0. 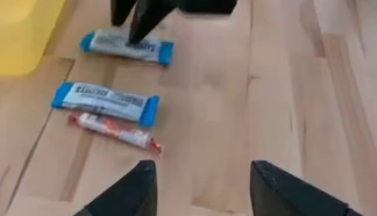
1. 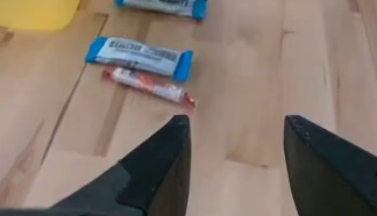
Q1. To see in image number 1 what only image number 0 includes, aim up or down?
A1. up

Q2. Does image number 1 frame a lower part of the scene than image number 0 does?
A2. yes

